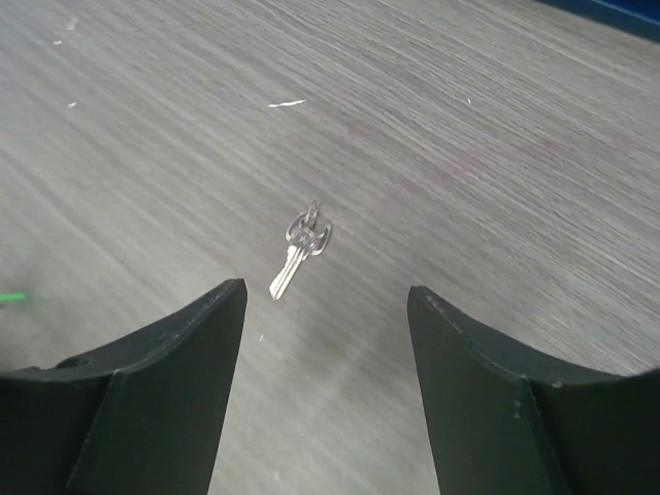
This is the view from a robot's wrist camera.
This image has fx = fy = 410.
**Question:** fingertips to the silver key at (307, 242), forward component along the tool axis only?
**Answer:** 72 millimetres

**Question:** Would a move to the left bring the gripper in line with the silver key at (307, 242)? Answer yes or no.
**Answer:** Yes

